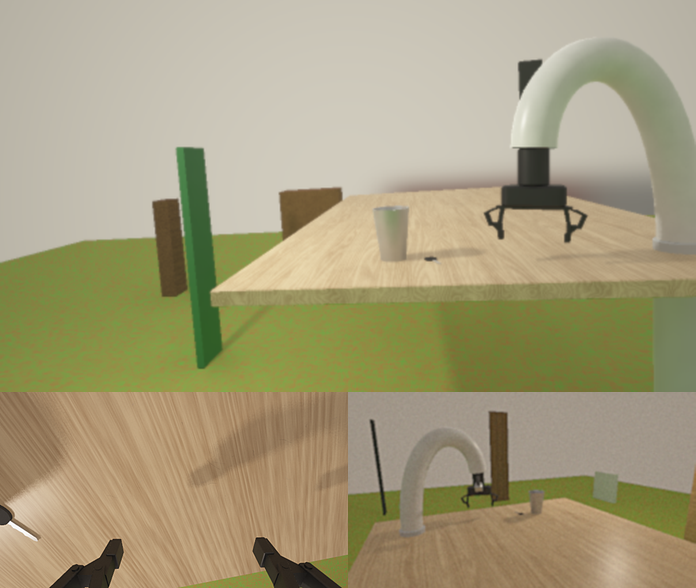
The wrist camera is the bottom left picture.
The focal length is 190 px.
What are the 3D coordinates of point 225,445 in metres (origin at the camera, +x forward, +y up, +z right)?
(0.151, 0.036, 0.042)

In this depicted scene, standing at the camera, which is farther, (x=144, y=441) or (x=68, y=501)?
(x=68, y=501)

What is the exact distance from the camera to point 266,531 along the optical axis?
19.4 centimetres

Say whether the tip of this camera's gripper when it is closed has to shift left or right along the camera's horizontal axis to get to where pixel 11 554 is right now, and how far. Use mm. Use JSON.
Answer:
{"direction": "left", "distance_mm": 206}

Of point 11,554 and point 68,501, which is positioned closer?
point 68,501

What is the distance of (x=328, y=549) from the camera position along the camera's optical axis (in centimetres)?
20.3

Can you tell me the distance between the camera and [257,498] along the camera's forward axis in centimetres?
17.5

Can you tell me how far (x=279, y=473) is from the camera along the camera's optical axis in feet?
0.530

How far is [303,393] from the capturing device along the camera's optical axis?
13.1cm

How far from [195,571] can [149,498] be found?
0.376 ft

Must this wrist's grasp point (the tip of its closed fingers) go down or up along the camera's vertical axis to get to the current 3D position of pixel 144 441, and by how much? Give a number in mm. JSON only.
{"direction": "up", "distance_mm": 83}

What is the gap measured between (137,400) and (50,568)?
229mm

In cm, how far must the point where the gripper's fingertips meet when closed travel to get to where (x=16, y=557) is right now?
22.0

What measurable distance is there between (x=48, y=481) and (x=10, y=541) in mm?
105

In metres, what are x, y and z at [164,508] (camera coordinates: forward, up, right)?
(0.183, -0.019, -0.009)

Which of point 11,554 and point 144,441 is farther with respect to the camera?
point 11,554

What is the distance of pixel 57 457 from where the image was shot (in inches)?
6.32

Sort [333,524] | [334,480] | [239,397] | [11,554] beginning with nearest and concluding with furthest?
1. [239,397]
2. [334,480]
3. [333,524]
4. [11,554]

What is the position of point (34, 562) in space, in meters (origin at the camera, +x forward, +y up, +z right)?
(0.229, -0.090, -0.173)

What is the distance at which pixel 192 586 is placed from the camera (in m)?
1.276

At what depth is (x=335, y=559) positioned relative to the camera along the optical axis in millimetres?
1109

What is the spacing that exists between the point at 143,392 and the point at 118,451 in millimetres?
50

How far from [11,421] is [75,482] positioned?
0.213ft

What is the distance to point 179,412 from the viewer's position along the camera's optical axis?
14.0 centimetres

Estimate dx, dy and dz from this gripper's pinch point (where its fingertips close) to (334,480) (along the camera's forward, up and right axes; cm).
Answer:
(1.7, 5.1, 13.0)

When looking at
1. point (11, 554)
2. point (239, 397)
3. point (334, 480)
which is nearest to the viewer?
point (239, 397)
